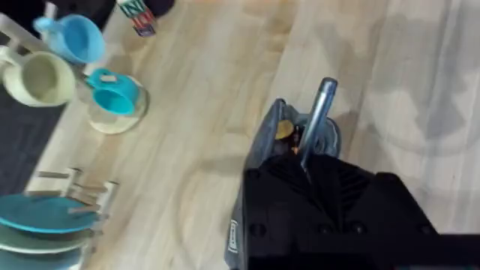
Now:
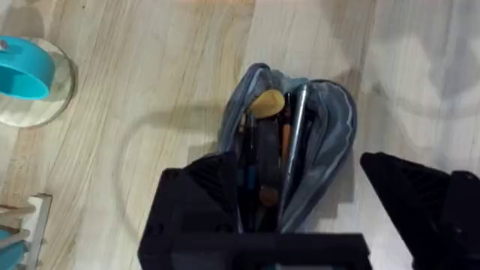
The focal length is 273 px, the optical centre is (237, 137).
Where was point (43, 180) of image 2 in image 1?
[115, 172]
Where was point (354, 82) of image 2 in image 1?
[352, 121]
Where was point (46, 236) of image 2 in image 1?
[110, 213]
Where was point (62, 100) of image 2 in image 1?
[137, 117]
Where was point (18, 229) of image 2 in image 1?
[92, 204]
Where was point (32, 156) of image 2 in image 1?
[111, 154]
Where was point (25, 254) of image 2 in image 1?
[95, 223]
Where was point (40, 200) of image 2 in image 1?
[112, 185]
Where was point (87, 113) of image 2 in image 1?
[152, 128]
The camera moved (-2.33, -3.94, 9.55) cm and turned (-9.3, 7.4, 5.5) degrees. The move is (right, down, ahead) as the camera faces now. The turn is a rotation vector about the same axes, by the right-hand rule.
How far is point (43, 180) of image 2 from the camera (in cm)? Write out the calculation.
Same point in image 1: (115, 172)
Lens distortion: small
Without the rotation = (115, 172) rotated by (9.3, -7.4, -5.5) degrees = (74, 142)
Disparity in y = 142 − 180 = -38 px
Pixels from centre = 142 − 137 = 5 px
Depth = (focal length × move down − pixels from centre × move ahead) / disparity = (273 × (-3.94) − 5 × 9.55) / (-38) = (-1075.62 − 47.75) / (-38) = -1123.37 / (-38) = 29.6 cm
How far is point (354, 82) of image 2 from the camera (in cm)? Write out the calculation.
Same point in image 1: (352, 121)
Lens distortion: small
Without the rotation = (352, 121) rotated by (9.3, -7.4, -5.5) degrees = (311, 68)
Disparity in x = 311 − 354 = -43 px
Pixels from centre = 311 − 237 = 74 px
Depth = (focal length × move right − pixels from centre × move ahead) / disparity = (273 × (-2.33) − 74 × 9.55) / (-43) = (-636.09 − 706.7) / (-43) = -1342.79 / (-43) = 31.2 cm
